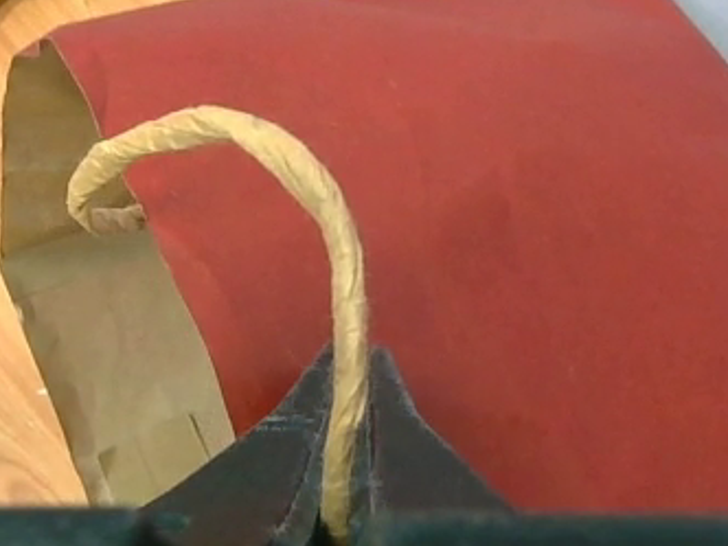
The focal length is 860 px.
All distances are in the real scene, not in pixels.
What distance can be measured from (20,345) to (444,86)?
241mm

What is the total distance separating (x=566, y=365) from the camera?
0.675 ft

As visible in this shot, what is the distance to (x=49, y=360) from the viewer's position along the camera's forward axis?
1.208 ft

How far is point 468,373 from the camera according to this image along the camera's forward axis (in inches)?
7.66

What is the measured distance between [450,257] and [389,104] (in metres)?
0.049

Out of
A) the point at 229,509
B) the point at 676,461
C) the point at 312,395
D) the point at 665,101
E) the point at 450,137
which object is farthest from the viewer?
the point at 665,101

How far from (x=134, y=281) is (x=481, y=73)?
0.653 ft

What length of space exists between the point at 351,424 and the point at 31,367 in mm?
310

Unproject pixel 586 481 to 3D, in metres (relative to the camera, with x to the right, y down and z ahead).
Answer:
(0.051, 0.048, 0.195)

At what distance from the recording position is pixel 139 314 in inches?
14.86

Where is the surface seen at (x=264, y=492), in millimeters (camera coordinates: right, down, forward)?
(-10, 21, 85)

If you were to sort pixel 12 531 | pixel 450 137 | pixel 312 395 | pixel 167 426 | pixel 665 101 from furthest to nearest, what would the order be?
1. pixel 167 426
2. pixel 665 101
3. pixel 450 137
4. pixel 312 395
5. pixel 12 531

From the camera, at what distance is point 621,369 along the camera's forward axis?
0.687ft

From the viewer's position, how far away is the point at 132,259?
0.384 m

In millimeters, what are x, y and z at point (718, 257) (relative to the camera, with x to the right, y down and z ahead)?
(100, -4, 236)

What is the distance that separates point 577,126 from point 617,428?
0.092 meters

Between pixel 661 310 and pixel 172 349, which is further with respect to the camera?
pixel 172 349

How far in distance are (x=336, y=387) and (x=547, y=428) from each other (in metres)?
0.091

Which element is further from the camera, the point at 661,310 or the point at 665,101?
the point at 665,101

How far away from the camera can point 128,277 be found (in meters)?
0.381

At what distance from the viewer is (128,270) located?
1.255 feet

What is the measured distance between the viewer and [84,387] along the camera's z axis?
36.7cm

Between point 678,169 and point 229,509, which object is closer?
point 229,509
